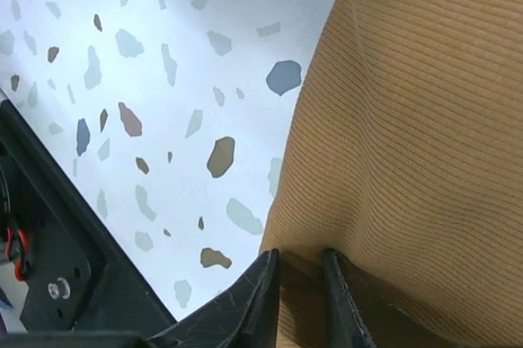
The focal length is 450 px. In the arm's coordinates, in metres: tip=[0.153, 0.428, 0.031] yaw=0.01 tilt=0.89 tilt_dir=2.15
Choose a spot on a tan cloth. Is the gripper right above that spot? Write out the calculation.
Tan cloth: at (471, 150)
Where the gripper would land: (300, 261)
Error right in the picture ~ 0.053 m
Error up in the picture ~ 0.038 m
Picture right, in the arm's axes = (cos(yaw), sin(yaw)) = (cos(0.01), sin(0.01)) = (1.000, 0.010)
Picture up, in the arm's axes = (-sin(yaw), cos(yaw)) = (-0.010, 1.000)
Move = error right * picture right + error up * picture up = 0.053 * (1.000, 0.010) + 0.038 * (-0.010, 1.000) = (0.053, 0.039) m
New position = tip + move = (0.153, 0.428) + (0.053, 0.039) = (0.206, 0.467) m
Distance to move = sqrt(0.053**2 + 0.039**2) = 0.066 m
Lined up (within 0.02 m)? 0.066 >= 0.02, so no
